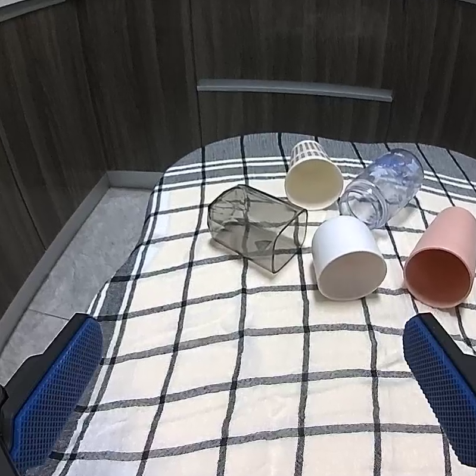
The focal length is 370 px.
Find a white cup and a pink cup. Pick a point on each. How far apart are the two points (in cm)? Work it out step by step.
White cup: pixel (347, 258), depth ≈ 31.7 cm
Pink cup: pixel (440, 266), depth ≈ 34.6 cm
Difference across the image ≈ 11.4 cm
Depth difference = 34.6 - 31.7 = 2.9 cm
Total distance = √(difference across the image² + depth difference²) = √(11.4² + 2.9²) = 11.8 cm
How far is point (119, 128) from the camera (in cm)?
118.9
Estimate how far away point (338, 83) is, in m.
0.99
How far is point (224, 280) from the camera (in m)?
0.37
